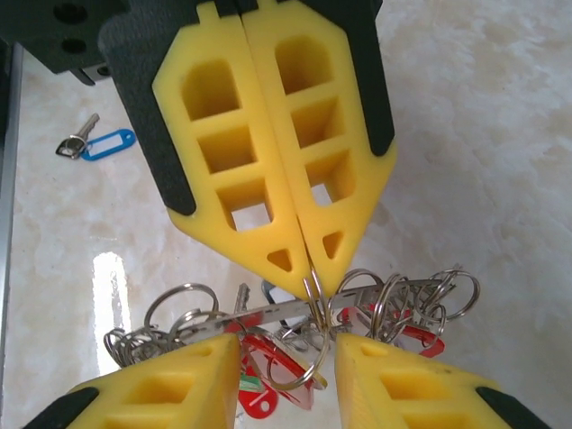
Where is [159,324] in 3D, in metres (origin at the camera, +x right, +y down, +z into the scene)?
(-0.088, 0.077, 0.245)

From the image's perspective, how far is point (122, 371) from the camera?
0.233ft

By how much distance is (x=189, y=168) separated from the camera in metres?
0.072

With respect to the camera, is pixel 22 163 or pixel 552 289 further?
pixel 22 163

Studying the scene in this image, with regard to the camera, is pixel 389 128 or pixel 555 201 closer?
pixel 389 128

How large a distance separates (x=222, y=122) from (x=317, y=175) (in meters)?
0.027

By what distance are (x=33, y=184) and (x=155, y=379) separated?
0.976ft

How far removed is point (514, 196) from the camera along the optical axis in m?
0.295

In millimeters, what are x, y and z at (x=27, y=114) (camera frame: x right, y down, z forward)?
(-243, -94, 330)

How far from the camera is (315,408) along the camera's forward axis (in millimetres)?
222

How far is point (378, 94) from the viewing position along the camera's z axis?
0.075 m

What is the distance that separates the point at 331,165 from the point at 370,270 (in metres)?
0.196

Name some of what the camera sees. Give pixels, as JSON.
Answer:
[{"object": "small split ring", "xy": [313, 299]}]

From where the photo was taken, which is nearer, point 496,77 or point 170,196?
point 170,196

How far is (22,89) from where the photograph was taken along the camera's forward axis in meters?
0.344

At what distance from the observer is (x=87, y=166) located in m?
0.304

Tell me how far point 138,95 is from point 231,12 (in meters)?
0.024

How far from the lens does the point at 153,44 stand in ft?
0.221
